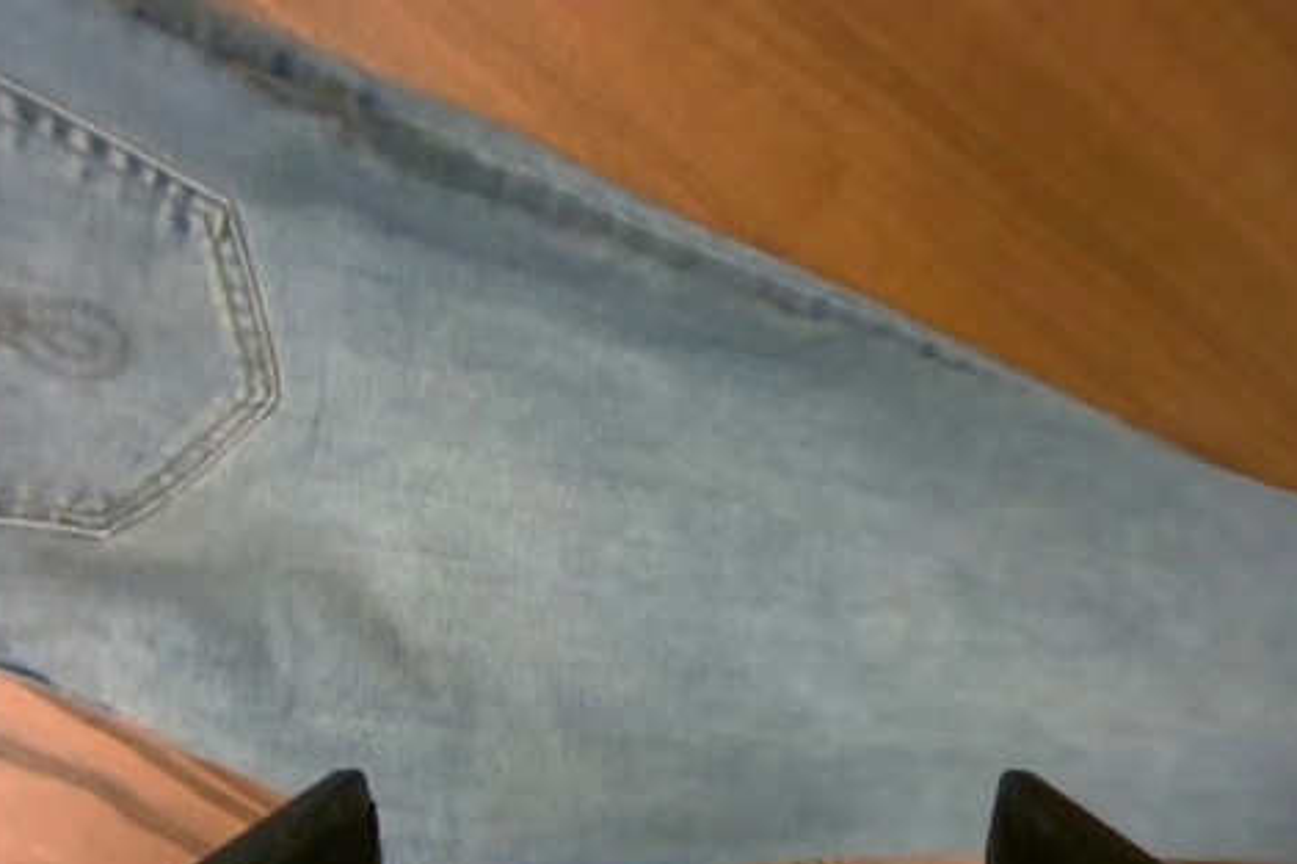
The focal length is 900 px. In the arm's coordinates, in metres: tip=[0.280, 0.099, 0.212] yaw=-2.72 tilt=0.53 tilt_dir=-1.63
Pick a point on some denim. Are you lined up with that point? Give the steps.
Denim: pixel (343, 443)
Where the gripper would land: (520, 597)
Offset right in the image ~ -0.060 m
Offset up in the image ~ 0.052 m
Image right, in the arm's axes = (cos(yaw), sin(yaw)) = (cos(-2.72), sin(-2.72)) = (-0.912, -0.409)
Image up, in the arm's axes = (-sin(yaw), cos(yaw)) = (0.409, -0.912)
Move = offset right * image right + offset up * image up = -0.060 * (-0.912, -0.409) + 0.052 * (0.409, -0.912) = (0.076, -0.023) m
Goal = tip + move = (0.280, 0.099) + (0.076, -0.023) = (0.356, 0.076) m
Distance to move = sqrt(0.076**2 + (-0.023)**2) = 0.079 m
Lined up (within 0.02 m)? 0.079 >= 0.02, so no
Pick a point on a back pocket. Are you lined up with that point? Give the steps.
Back pocket: pixel (42, 374)
Where the gripper would land: (520, 597)
Offset right in the image ~ -0.148 m
Offset up in the image ~ 0.071 m
Image right, in the arm's axes = (cos(yaw), sin(yaw)) = (cos(-2.72), sin(-2.72)) = (-0.912, -0.409)
Image up, in the arm's axes = (-sin(yaw), cos(yaw)) = (0.409, -0.912)
Move = offset right * image right + offset up * image up = -0.148 * (-0.912, -0.409) + 0.071 * (0.409, -0.912) = (0.164, -0.004) m
Goal = tip + move = (0.280, 0.099) + (0.164, -0.004) = (0.444, 0.095) m
Distance to move = sqrt(0.164**2 + (-0.004)**2) = 0.164 m
Lined up (within 0.02 m)? 0.164 >= 0.02, so no
